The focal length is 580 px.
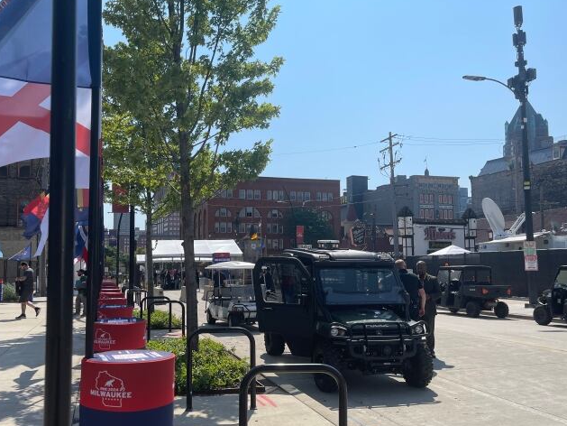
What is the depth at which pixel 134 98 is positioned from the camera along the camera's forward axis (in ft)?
30.4

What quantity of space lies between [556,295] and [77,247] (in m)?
15.4

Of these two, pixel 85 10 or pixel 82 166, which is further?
pixel 82 166

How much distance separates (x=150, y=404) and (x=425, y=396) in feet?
19.2

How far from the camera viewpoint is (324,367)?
4.31 m

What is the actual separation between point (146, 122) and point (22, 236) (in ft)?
115

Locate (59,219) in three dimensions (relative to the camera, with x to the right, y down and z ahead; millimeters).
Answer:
(-1230, 37, 3140)

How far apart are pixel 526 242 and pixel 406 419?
18.7 meters

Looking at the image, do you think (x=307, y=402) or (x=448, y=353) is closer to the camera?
(x=307, y=402)

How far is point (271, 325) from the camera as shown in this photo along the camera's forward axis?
1071cm

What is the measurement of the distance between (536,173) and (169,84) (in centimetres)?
7422

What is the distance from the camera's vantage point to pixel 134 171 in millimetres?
13203

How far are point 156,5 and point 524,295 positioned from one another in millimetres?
27501

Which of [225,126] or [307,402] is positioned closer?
[307,402]

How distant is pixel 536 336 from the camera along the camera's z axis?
15726 mm

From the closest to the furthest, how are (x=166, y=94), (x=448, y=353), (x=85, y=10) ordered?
(x=85, y=10)
(x=166, y=94)
(x=448, y=353)

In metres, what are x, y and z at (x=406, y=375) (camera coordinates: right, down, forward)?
(1.89, 2.50, 9.00)

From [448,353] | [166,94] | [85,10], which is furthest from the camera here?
[448,353]

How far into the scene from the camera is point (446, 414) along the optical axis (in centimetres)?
735

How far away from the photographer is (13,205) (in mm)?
41041

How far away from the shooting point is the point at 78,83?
4.27m

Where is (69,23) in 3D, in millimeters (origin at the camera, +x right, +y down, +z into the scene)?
(-1228, -1085, 3315)

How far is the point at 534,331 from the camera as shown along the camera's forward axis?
669 inches
